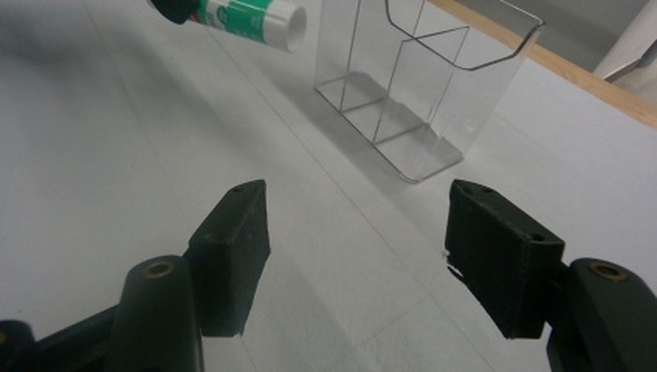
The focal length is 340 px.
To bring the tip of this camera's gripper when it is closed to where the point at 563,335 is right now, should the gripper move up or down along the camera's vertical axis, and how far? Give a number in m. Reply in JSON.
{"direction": "down", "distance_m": 0.023}

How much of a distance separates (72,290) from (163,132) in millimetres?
115

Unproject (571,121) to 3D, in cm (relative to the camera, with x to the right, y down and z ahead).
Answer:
(22.0, -5.8, 30.2)

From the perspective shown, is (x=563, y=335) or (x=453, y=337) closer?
(x=563, y=335)

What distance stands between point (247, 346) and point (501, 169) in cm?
21.0

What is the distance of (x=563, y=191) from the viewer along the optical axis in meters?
0.243

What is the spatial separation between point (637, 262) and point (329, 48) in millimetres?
247

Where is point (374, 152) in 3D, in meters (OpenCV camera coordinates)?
(0.034, -0.024, 0.245)

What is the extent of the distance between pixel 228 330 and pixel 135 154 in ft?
0.609

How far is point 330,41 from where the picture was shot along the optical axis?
24.3 cm

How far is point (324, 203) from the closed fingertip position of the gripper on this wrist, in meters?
0.099

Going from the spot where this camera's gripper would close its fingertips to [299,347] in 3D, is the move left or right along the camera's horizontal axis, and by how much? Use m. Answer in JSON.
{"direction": "left", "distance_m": 0.022}

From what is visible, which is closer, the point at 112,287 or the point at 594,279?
the point at 594,279

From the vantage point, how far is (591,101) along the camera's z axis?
0.329m

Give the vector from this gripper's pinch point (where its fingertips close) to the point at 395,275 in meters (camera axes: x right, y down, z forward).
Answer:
(0.028, 0.042, 0.072)

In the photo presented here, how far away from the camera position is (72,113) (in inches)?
9.20

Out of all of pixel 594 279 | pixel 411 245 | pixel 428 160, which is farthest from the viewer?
pixel 428 160

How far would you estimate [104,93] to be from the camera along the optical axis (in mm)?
251

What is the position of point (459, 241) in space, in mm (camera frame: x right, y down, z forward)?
(38, 16, 96)

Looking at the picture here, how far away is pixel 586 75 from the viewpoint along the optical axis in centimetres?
41.1

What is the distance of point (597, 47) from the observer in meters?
1.336

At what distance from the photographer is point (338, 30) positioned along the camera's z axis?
0.230 m

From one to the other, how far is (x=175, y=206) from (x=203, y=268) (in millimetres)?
142

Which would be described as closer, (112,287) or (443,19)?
(112,287)

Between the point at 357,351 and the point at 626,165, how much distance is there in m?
0.273

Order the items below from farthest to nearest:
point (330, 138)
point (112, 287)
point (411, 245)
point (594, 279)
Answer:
point (330, 138) > point (411, 245) > point (112, 287) > point (594, 279)

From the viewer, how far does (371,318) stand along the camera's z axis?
16.7 cm
